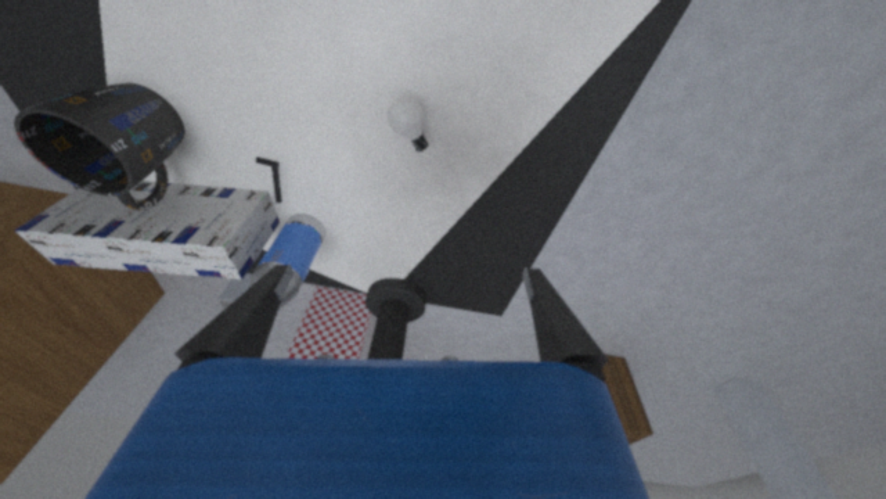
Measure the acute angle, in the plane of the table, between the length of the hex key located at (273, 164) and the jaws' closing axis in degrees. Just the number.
76
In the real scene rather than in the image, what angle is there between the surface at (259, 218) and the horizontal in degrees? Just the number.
90
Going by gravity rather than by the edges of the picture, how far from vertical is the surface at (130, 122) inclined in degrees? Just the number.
3
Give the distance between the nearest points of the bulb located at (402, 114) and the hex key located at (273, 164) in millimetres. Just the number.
134
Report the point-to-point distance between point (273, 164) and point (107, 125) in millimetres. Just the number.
118
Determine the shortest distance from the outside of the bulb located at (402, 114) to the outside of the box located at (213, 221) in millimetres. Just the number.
173
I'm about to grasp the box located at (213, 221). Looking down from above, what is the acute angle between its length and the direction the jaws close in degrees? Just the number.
3
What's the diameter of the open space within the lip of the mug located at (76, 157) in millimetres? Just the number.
68
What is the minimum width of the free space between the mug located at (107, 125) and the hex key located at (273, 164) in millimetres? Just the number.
66
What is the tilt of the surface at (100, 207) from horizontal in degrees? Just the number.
90
